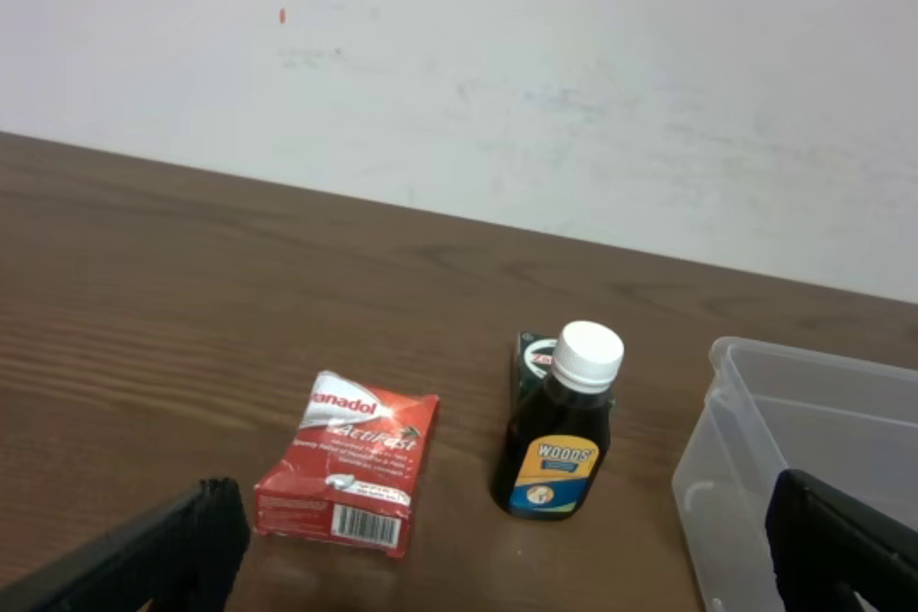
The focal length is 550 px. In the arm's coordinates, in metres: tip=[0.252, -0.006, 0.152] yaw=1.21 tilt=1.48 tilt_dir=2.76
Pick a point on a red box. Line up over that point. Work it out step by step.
Red box: pixel (351, 463)
Going straight down, the gripper lands: below the image
Offset right in the image ≈ -0.040 m
Offset up in the image ≈ 0.116 m
Image right, in the arm's axes = (cos(yaw), sin(yaw)) = (cos(1.21), sin(1.21)) = (0.353, 0.936)
Image up, in the arm's axes = (-sin(yaw), cos(yaw)) = (-0.936, 0.353)
Move = offset right × image right + offset up × image up = -0.040 × (0.353, 0.936) + 0.116 × (-0.936, 0.353) = (-0.123, 0.004) m
New position = tip + move = (0.252, -0.006) + (-0.123, 0.004) = (0.129, -0.002) m
Distance to move = √((-0.123)² + 0.004²) = 0.123 m
Lined up before moving (within 0.02 m)? 0.123 ≥ 0.02, so no
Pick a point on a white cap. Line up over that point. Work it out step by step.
White cap: pixel (589, 354)
Going straight down, the gripper lands: below the image
Offset right in the image ≈ 0.055 m
Offset up in the image ≈ 0.134 m
Image right, in the arm's axes = (cos(yaw), sin(yaw)) = (cos(1.21), sin(1.21)) = (0.353, 0.936)
Image up, in the arm's axes = (-sin(yaw), cos(yaw)) = (-0.936, 0.353)
Move = offset right × image right + offset up × image up = 0.055 × (0.353, 0.936) + 0.134 × (-0.936, 0.353) = (-0.106, 0.099) m
New position = tip + move = (0.252, -0.006) + (-0.106, 0.099) = (0.146, 0.093) m
Distance to move = √((-0.106)² + 0.099²) = 0.145 m
Lined up before moving (within 0.02 m)? 0.145 ≥ 0.02, so no
